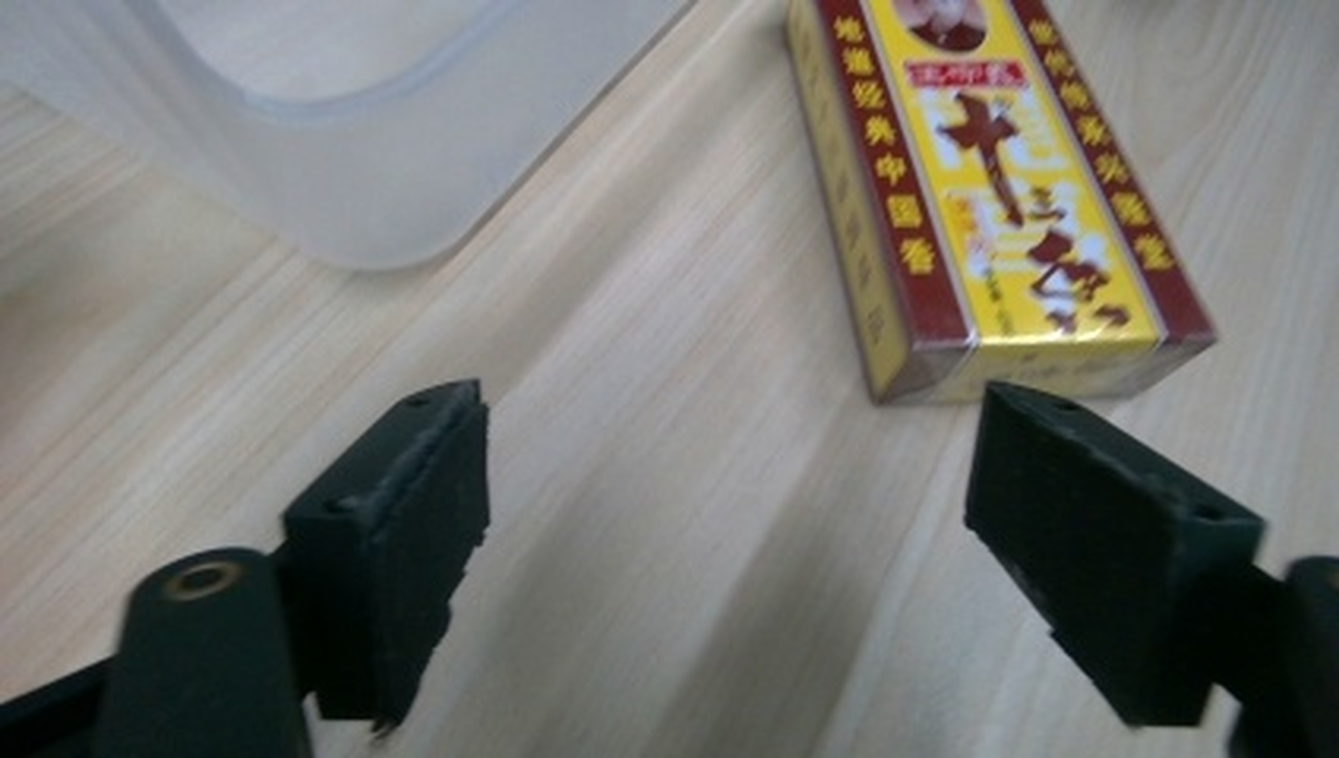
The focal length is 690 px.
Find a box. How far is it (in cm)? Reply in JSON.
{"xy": [1015, 276], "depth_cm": 12.7}
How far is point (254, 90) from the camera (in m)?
0.167
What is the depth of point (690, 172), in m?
0.166
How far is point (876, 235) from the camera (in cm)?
13.3
